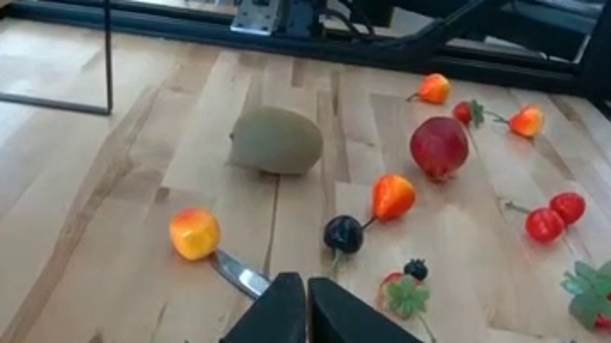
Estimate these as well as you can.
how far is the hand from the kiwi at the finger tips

31.8 cm

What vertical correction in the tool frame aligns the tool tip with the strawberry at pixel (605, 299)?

down by 11.0 cm

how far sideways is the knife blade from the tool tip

left by 1.7 cm

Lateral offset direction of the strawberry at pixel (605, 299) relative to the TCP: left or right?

right

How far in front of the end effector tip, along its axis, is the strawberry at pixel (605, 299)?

19.0 cm

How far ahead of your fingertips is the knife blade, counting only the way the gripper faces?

19.9 cm

